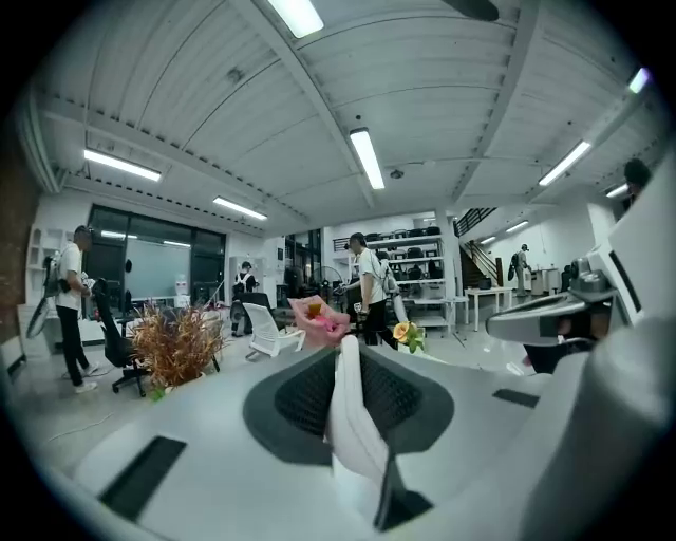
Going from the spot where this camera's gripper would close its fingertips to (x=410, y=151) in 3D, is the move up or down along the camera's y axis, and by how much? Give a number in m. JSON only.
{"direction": "up", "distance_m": 1.772}

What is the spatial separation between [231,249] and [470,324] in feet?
19.731

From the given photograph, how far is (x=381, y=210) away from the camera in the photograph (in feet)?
11.790

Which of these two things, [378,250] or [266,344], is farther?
[378,250]

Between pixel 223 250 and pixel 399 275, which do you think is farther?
pixel 223 250

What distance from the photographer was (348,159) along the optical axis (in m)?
1.890

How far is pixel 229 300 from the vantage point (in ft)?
12.388

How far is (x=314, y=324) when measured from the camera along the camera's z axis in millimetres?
1801

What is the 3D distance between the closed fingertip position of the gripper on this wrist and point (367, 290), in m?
1.552

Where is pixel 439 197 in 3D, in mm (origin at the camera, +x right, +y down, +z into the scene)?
(2256, -1655, 3148)

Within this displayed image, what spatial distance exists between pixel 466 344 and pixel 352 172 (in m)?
3.323

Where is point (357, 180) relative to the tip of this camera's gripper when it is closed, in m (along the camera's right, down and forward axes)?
(0.243, -1.474, 2.239)

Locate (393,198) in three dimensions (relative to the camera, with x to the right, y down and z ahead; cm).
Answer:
(115.5, -158.5, 330.2)

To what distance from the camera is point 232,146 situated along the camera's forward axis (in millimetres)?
1552

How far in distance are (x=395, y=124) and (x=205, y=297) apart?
5.221 m

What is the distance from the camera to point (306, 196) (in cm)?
312.6

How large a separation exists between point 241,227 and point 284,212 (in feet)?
5.804

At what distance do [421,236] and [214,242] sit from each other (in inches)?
202.57

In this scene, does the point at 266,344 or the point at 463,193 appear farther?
the point at 463,193

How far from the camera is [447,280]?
2.818 metres

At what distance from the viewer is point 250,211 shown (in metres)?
2.755

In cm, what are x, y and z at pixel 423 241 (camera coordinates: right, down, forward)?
(165.0, -55.8, 301.1)

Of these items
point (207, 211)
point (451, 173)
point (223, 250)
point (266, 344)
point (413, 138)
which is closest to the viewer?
point (266, 344)

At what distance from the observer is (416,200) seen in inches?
130.85

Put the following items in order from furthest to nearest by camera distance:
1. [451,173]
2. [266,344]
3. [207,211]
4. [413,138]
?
[207,211] > [451,173] > [413,138] > [266,344]

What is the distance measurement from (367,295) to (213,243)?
438.9 cm

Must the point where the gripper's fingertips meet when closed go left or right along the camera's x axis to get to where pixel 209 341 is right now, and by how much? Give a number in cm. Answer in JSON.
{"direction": "left", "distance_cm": 28.8}
